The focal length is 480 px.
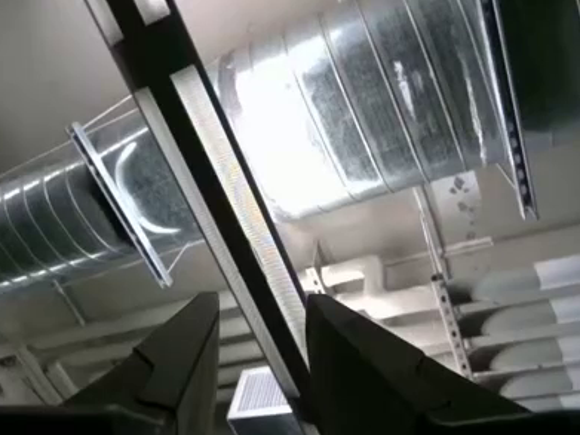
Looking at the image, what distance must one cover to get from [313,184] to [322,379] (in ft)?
3.077

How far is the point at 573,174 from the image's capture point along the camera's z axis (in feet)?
5.912

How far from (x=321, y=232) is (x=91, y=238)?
39.39 inches

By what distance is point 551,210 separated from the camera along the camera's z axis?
73.85 inches

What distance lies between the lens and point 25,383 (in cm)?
256.1

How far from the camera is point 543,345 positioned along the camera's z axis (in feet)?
5.783

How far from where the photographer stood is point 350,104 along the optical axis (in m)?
0.941

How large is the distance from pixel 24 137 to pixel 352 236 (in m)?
1.355

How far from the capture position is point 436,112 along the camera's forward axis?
922mm

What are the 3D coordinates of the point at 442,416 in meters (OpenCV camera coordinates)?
(0.018, 0.024, 0.059)

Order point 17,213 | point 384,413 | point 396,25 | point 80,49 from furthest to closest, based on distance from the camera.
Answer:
point 80,49
point 17,213
point 396,25
point 384,413

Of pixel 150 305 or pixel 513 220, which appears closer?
pixel 513 220

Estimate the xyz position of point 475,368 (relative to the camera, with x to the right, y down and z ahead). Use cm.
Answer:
(66.4, 55.1, 183.0)

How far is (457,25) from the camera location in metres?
0.855

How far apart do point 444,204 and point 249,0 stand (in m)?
1.010

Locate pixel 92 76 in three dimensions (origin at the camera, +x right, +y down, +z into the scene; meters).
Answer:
(-0.702, -0.503, 1.641)

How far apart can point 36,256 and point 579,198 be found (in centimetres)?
182.9

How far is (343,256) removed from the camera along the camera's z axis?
6.685ft

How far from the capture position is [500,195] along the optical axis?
1858 millimetres

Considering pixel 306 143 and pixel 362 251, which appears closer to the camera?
pixel 306 143

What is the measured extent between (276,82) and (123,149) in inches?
16.46

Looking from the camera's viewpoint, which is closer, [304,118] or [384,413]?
[384,413]

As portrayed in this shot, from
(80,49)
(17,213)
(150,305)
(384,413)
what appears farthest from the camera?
(150,305)
